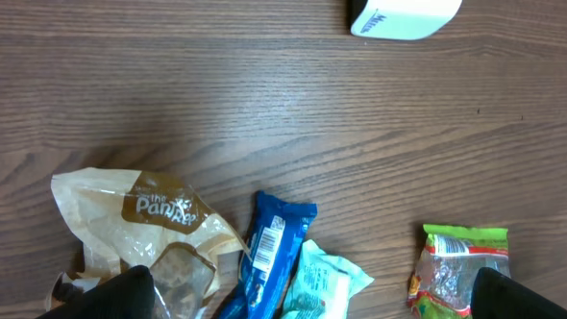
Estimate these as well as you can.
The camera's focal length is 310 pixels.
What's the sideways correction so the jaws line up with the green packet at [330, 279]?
Right: 0.020 m
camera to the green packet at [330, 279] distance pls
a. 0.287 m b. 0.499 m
a.
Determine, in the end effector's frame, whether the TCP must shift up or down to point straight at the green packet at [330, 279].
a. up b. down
b.
